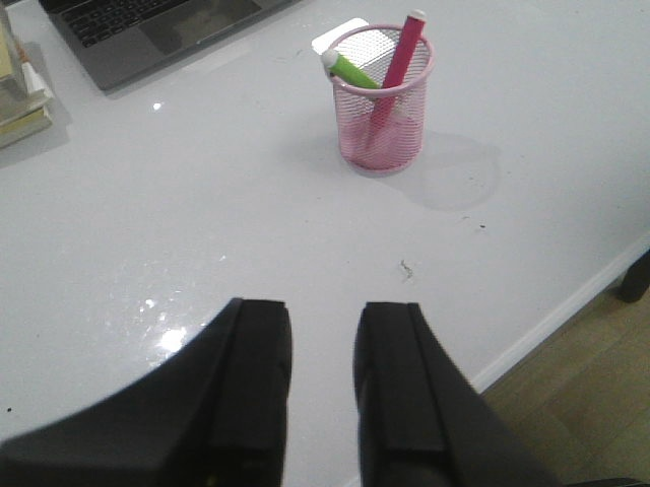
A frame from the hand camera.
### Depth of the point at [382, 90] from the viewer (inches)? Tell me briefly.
From the lens, the point at [382, 90] is about 14.9 inches away.

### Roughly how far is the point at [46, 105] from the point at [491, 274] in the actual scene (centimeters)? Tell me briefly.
The distance of the point at [46, 105] from the point at [491, 274] is about 49.7 centimeters.

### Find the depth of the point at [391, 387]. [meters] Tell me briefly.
The distance from the camera to the point at [391, 387] is 0.084 meters.

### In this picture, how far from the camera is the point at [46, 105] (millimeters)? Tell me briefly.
The range from the camera to the point at [46, 105] is 554 millimeters.

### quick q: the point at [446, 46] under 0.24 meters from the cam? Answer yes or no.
No

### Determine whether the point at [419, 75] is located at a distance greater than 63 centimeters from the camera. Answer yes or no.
No

